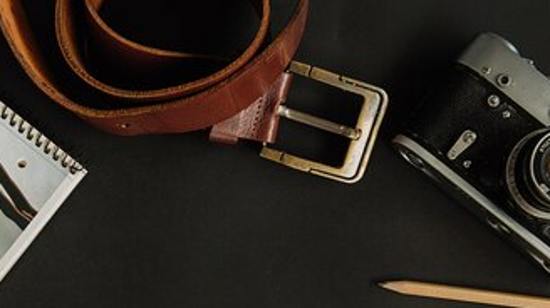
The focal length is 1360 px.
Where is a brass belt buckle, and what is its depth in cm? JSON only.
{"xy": [349, 133], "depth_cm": 76.0}
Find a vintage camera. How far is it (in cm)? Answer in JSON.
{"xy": [529, 161], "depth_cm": 72.0}
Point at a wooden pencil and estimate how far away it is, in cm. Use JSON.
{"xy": [527, 302], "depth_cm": 76.9}
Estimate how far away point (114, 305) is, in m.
0.777
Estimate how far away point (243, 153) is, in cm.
77.7
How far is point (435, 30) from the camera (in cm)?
77.2
